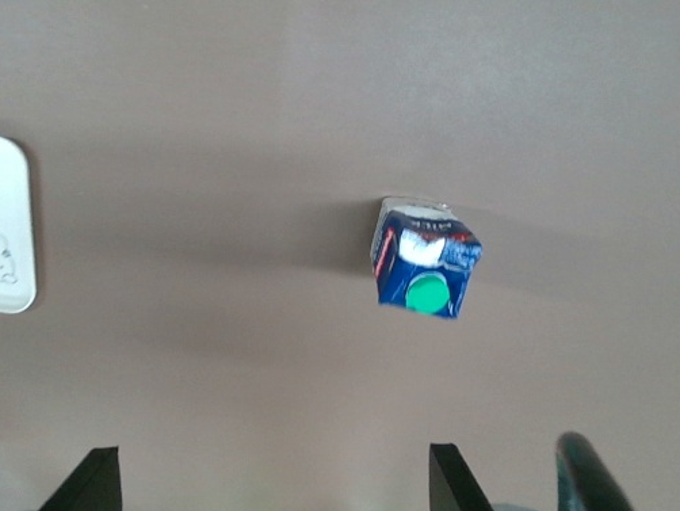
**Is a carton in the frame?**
Yes.

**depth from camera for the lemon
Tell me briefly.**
The camera can't see the lemon from here.

